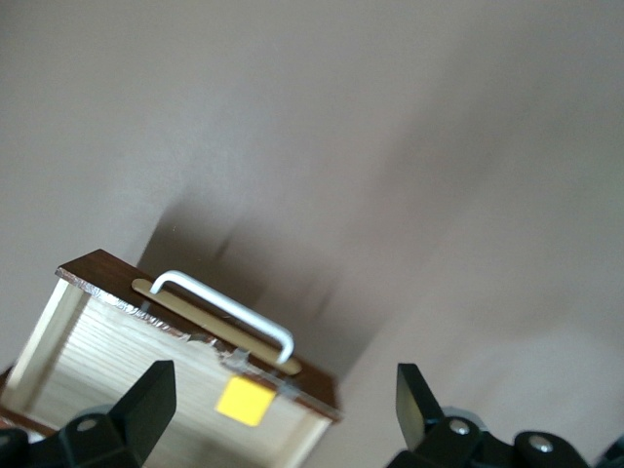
The planar move that aligns the end effector with the yellow block is 2.5 inches left and 6.0 inches down.
The forward offset of the handle from the gripper's fingertips along the gripper's axis is 9.6 inches.
The distance from the camera to the yellow block comes out to 16.5 inches.
